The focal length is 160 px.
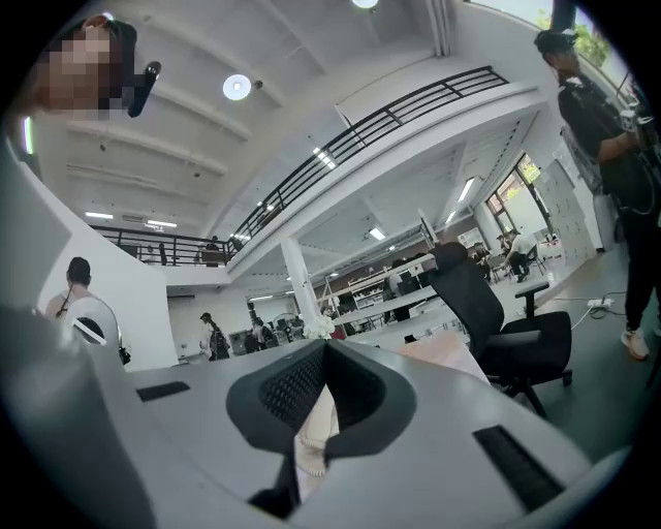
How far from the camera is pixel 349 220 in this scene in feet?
11.159

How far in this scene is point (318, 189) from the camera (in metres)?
2.264

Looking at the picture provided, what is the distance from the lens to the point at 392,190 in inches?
105.80

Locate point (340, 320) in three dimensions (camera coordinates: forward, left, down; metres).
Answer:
(2.396, -0.186, 0.922)

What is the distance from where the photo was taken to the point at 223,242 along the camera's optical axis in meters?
4.195

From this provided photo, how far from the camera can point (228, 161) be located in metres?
4.284

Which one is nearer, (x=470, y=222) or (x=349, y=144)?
(x=349, y=144)

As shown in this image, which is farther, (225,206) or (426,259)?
(225,206)

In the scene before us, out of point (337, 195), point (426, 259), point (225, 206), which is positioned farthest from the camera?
point (225, 206)

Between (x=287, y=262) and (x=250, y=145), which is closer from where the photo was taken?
(x=287, y=262)

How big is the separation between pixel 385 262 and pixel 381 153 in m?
4.929

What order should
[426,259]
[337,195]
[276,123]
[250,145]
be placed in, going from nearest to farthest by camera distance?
[426,259] → [337,195] → [276,123] → [250,145]

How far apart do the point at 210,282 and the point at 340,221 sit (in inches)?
140.63

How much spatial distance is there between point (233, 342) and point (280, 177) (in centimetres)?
592.0

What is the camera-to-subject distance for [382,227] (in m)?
3.933

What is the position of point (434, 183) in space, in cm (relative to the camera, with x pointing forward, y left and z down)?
(274.0, -225.5, -170.2)

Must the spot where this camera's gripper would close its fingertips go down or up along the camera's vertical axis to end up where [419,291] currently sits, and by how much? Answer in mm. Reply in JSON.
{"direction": "down", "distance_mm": 351}

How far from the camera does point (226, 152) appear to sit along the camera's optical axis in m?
3.943

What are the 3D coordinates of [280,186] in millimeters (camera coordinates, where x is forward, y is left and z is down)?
(3117, 1049, -1669)

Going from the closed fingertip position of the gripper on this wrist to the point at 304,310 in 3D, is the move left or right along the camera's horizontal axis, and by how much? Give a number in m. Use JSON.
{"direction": "left", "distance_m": 0.389}

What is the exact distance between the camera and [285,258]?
8.907ft

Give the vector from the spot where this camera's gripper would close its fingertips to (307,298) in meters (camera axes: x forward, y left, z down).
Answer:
(2.338, 0.335, 0.508)

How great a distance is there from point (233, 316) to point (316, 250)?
11.013ft

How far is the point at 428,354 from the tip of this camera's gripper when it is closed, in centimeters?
56.9

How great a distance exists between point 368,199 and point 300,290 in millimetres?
1966

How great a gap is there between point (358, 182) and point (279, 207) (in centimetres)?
194.6

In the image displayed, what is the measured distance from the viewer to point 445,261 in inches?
32.04
